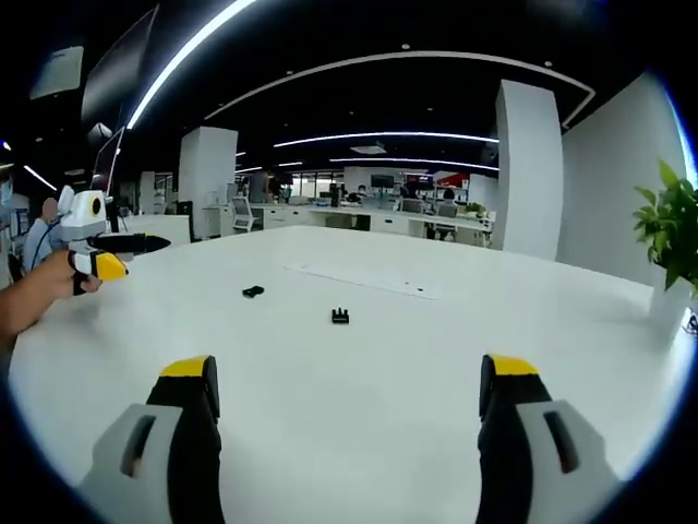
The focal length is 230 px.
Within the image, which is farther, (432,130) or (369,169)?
(369,169)

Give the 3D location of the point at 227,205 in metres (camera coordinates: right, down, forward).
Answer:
(-2.016, -0.931, 3.425)

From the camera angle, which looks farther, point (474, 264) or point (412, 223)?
point (412, 223)

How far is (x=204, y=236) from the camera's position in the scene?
402.4 cm

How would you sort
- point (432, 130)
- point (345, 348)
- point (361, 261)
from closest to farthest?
point (345, 348) → point (361, 261) → point (432, 130)

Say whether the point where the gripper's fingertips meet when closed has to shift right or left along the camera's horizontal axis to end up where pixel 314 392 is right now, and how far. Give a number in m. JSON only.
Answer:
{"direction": "left", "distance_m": 0.036}

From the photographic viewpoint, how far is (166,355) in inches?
6.13

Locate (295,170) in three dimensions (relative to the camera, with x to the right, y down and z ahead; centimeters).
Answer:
(-115.5, -199.4, 472.7)

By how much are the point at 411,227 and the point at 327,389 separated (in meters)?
2.143

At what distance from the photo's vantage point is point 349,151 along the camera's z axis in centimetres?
451.0

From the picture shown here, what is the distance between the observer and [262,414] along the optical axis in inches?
4.86

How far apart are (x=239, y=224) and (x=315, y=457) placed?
369.0 centimetres

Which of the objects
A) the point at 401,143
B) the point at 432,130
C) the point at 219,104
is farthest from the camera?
the point at 401,143

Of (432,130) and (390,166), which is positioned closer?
(432,130)

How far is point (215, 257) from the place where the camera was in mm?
490

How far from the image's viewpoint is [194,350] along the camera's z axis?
174mm

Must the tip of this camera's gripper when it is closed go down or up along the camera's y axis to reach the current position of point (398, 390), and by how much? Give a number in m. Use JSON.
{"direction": "down", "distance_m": 0.044}

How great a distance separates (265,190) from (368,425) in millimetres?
4412

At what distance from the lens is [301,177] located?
15.524 ft

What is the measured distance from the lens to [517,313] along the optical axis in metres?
0.265

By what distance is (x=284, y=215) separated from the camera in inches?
112.43

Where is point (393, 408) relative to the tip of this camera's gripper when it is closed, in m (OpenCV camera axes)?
(0.021, 0.049, 0.009)

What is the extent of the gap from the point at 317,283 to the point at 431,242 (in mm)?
539

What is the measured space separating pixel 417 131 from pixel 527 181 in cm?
276.6

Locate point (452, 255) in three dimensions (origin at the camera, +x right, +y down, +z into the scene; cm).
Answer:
(29.1, -1.4, 59.4)

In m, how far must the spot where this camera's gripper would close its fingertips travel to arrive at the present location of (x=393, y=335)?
0.113

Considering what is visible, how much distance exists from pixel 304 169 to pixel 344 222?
7.535 feet
